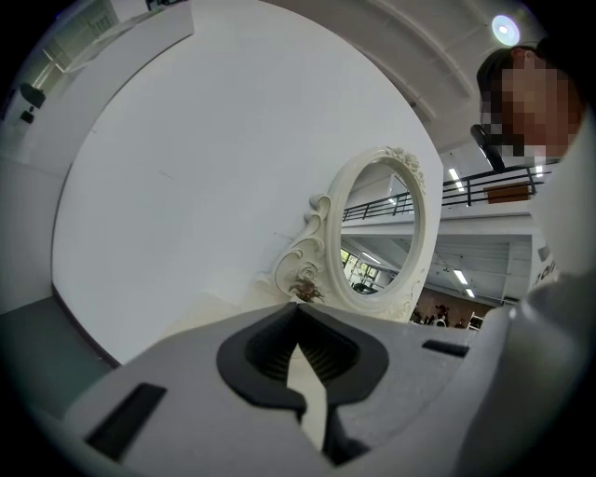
As the crow flies, the surface at (357, 309) to the surface at (334, 159) is 535 mm.
The camera is separated from the surface at (396, 311) by 508 mm.
As far as I can tell, the surface at (292, 115) is 405 mm from the camera.
